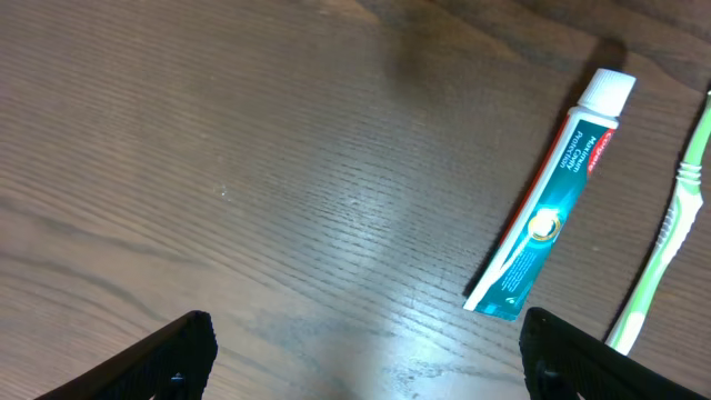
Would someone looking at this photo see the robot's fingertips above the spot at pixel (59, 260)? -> No.
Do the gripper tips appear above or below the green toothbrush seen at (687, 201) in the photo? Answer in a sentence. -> The gripper tips appear below the green toothbrush seen at (687, 201) in the photo.
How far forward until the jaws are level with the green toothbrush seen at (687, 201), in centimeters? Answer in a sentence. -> The gripper's remaining advance to be level with the green toothbrush seen at (687, 201) is 8.4 cm.
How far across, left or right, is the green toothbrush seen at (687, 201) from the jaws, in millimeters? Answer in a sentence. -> The left-right offset of the green toothbrush seen at (687, 201) with respect to the end effector is 159 mm to the right.
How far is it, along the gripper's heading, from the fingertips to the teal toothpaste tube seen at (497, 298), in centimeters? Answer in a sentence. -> Measured along the approach axis, the fingertips are short of the teal toothpaste tube seen at (497, 298) by 9.2 cm.
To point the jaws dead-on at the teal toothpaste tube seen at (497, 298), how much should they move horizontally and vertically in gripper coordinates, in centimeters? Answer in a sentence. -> To center the teal toothpaste tube seen at (497, 298) on the tool axis, the gripper moves 8.1 cm to the right and 7.0 cm down.
